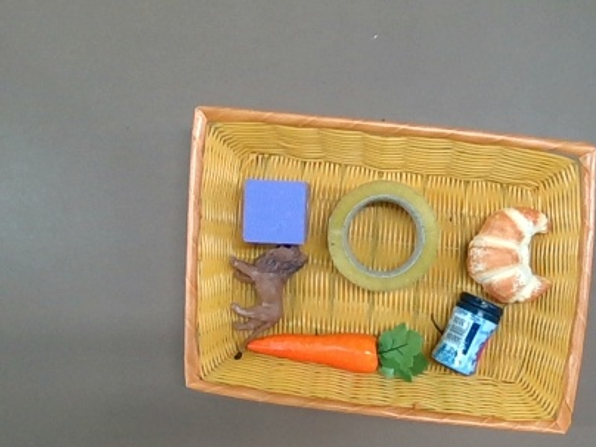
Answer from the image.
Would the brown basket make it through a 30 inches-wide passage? yes
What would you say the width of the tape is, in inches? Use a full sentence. The tape is roughly 4.4 inches across.
